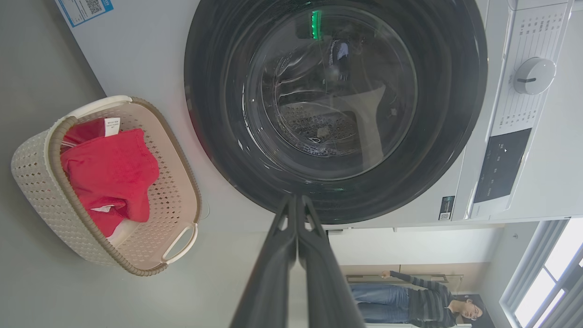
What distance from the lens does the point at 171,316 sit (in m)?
0.588

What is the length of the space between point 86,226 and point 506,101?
2.021 feet

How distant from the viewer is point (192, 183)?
443 millimetres

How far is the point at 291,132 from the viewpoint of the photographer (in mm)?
429

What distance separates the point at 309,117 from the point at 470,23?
245mm

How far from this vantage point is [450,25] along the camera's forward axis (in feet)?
0.888

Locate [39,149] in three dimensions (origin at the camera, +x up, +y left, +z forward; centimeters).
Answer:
(1.7, 28.5, 24.9)

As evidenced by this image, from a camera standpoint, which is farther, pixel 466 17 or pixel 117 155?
pixel 117 155

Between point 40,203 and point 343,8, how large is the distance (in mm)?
465

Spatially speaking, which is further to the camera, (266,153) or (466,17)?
(266,153)

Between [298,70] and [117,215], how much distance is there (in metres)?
0.390

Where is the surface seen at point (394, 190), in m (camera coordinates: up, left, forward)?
(-0.048, -0.184, 0.404)

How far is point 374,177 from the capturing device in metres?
0.409

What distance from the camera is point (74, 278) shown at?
0.373 metres

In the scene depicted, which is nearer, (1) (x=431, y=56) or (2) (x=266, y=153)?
(1) (x=431, y=56)

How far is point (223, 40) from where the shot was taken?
319 mm

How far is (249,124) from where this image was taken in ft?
1.351
